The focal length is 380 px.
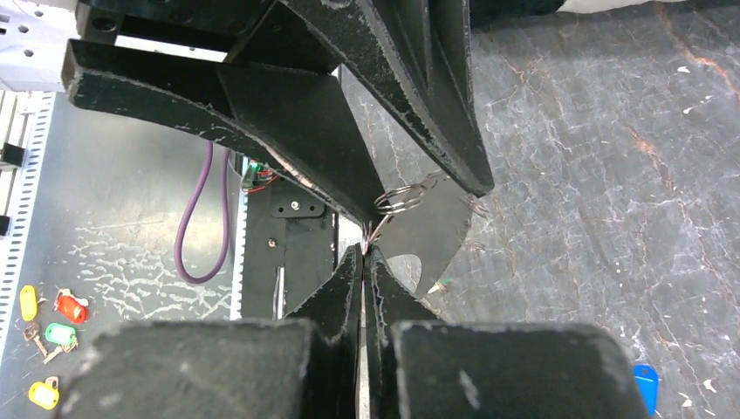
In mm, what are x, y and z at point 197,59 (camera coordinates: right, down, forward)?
(-58, -51, 126)

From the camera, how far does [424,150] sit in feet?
0.395

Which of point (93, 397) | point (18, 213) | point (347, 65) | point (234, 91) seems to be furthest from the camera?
point (18, 213)

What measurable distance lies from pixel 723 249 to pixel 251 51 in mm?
449

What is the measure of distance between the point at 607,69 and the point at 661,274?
0.226m

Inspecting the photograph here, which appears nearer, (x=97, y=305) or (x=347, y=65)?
(x=347, y=65)

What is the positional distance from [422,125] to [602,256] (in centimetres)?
35.0

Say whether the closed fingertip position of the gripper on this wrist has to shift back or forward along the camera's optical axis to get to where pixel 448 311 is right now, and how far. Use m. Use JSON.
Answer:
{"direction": "forward", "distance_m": 0.248}

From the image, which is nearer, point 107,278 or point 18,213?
point 107,278

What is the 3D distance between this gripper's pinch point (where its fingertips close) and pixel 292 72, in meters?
0.081

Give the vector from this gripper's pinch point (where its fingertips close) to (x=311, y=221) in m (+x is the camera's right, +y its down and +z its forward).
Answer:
(-0.066, -0.004, 0.299)

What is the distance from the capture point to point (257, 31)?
13.0 centimetres

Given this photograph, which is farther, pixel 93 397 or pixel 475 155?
pixel 475 155

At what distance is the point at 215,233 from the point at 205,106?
38.3cm

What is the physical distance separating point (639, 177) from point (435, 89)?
1.216 ft

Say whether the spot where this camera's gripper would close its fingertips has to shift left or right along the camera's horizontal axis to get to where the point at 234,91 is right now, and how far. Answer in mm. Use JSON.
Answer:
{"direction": "left", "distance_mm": 45}

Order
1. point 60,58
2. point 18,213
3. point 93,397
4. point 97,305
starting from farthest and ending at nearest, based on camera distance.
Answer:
point 18,213 → point 97,305 → point 60,58 → point 93,397

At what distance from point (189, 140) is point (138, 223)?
0.428 ft

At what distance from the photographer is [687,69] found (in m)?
0.397

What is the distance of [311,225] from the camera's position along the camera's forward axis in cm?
44.8

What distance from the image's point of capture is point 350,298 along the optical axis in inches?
3.62

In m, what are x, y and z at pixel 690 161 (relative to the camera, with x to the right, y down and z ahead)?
(0.326, -0.050, 0.378)

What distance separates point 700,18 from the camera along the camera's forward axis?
40.6 cm

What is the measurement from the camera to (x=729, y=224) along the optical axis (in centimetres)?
35.9

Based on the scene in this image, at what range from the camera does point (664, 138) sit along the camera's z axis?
1.272 ft

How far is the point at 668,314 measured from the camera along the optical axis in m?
0.354

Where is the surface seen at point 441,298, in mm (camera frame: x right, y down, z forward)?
(78, 93, 402)
